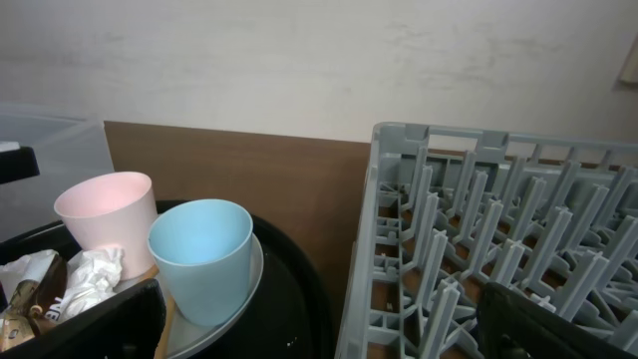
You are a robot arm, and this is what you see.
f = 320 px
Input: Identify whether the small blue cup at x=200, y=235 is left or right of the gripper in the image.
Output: left
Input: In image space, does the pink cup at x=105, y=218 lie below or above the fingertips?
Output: above
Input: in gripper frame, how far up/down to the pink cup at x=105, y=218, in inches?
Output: 2.6 in down
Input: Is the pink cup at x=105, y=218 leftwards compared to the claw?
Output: yep
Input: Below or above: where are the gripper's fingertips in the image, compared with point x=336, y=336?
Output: above
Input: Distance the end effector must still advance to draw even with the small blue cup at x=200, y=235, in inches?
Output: 6.3 in
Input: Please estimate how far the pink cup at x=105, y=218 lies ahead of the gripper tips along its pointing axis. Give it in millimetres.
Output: 151 mm
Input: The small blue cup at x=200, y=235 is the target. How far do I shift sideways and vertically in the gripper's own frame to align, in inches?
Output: 3.9 in left, 3.5 in down
